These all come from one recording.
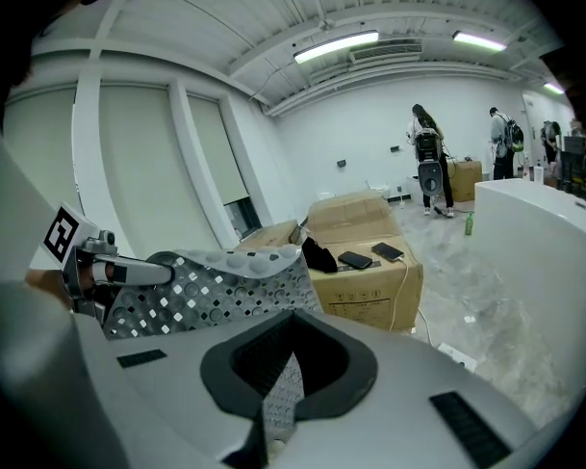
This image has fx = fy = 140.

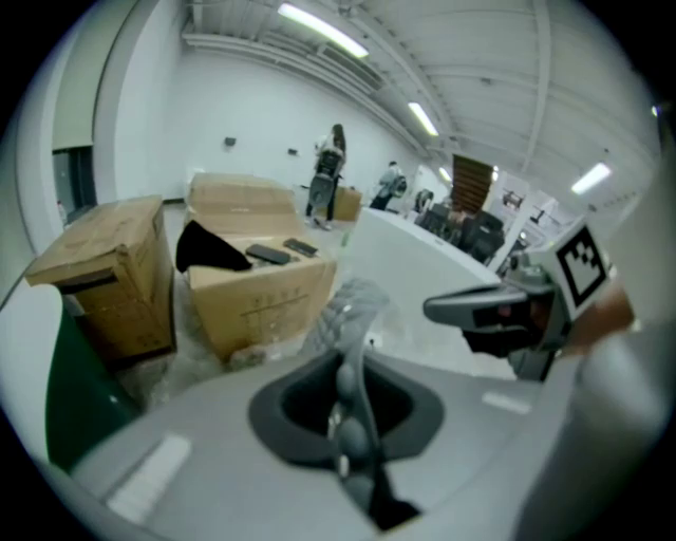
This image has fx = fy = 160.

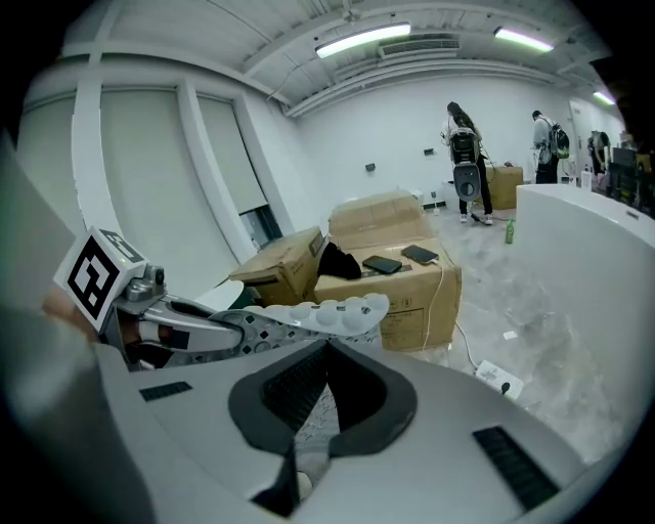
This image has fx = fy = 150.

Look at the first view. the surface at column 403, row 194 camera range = 2.43 m
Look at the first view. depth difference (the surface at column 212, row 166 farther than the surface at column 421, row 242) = 0.30 m
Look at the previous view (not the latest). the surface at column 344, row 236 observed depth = 1.94 m
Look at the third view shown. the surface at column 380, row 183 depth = 2.61 m
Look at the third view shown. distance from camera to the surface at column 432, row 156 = 2.07 m
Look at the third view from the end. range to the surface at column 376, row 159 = 2.41 m
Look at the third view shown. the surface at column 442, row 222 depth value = 1.81 m
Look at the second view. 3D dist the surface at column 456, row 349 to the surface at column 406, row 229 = 1.07 m
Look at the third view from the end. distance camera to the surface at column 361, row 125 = 2.26 m
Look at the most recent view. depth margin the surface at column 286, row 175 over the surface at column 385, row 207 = 1.15 m
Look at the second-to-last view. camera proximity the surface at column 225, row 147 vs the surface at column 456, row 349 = the surface at column 456, row 349
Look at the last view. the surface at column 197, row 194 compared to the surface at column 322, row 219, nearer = the surface at column 197, row 194
